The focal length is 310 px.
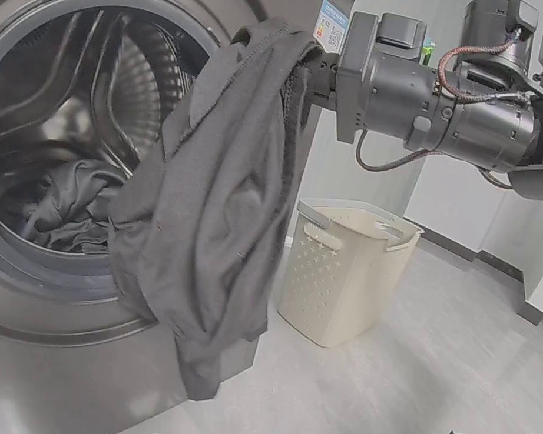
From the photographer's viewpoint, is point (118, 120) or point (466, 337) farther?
point (466, 337)

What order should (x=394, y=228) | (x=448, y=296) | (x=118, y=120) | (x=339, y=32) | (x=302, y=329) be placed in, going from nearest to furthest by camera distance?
(x=339, y=32) < (x=118, y=120) < (x=302, y=329) < (x=394, y=228) < (x=448, y=296)

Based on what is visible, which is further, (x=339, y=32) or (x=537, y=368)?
(x=537, y=368)

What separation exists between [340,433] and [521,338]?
1.233 metres

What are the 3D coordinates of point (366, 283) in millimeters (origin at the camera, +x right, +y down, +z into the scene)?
(239, 163, 739)

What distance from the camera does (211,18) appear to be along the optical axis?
1.032ft

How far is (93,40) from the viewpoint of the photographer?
458 mm

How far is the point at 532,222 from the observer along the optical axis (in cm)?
200.7

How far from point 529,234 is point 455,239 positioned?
0.647m

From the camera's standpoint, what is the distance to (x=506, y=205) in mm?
2118

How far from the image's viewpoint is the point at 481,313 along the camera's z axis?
1265 mm

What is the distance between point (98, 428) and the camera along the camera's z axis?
1.229 feet

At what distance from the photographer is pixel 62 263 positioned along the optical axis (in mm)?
329

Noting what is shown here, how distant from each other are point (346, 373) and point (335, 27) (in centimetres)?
74.2

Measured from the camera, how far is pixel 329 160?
1.495 meters

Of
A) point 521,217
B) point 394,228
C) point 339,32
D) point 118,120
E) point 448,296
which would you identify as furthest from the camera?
point 521,217

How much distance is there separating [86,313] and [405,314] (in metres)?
1.093

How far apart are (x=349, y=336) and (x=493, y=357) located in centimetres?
65.2

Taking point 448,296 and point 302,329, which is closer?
point 302,329

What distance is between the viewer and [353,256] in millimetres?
688

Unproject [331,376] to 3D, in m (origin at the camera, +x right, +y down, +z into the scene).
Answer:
(0.147, 0.394, 0.680)

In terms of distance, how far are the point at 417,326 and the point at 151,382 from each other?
0.956 meters

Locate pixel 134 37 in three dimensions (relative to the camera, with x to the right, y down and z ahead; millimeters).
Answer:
(-251, -340, 522)
